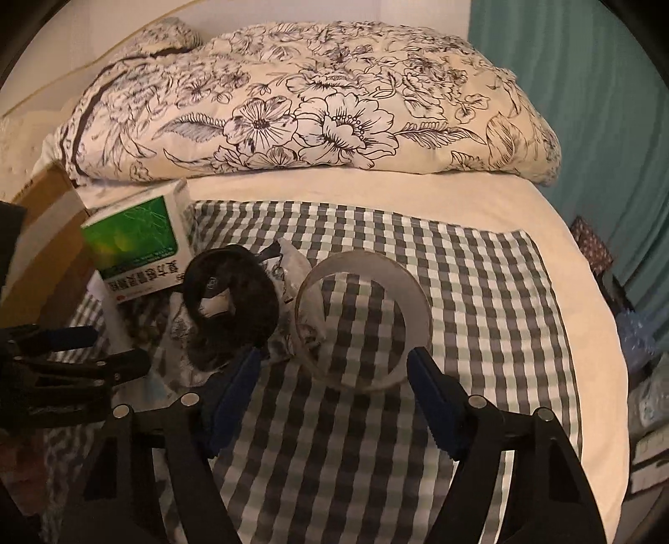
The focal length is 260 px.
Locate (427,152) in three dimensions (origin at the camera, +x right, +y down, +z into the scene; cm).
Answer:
(12.7, -17.5, 30.5)

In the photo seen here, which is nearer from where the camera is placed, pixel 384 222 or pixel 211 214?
pixel 384 222

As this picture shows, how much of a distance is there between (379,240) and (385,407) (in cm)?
14.5

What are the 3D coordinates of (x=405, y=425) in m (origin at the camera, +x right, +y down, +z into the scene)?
(0.042, 0.086, 0.132)

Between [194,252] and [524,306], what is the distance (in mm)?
278

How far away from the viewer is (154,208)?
0.149 metres

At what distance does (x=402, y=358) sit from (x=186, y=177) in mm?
399

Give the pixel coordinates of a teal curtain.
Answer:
(586, 126)

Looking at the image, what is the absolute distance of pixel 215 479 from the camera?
0.111 meters

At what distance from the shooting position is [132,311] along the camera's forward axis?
18.9cm

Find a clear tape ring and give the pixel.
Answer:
[364,322]

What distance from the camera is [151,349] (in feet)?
0.554

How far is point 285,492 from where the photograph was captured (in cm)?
10.8

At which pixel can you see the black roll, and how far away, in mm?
[230, 301], 144 mm

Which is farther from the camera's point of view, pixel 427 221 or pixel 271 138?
pixel 271 138

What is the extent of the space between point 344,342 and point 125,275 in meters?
0.183

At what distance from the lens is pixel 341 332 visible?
0.177 metres

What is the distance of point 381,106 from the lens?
0.913ft

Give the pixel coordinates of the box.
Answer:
(138, 247)

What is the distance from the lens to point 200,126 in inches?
11.25

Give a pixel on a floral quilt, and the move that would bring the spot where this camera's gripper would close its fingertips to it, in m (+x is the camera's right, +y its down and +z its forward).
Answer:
(314,113), offset (-0.027, -0.252, 0.152)
